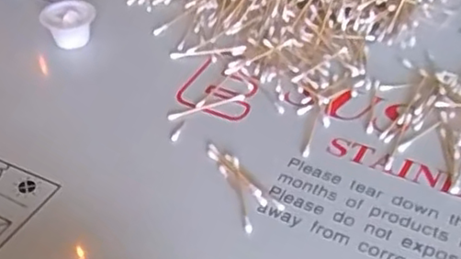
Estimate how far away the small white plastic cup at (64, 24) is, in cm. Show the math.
Opposite edges: (39, 16), (95, 16)
Real size ≈ 5.8 cm
Size in pixels = 95 - 39 = 56 px
Focal length ≈ 620 px
Depth = focal length · real size / size in pixels = 620 · 5.8 / 56 = 64.2 cm
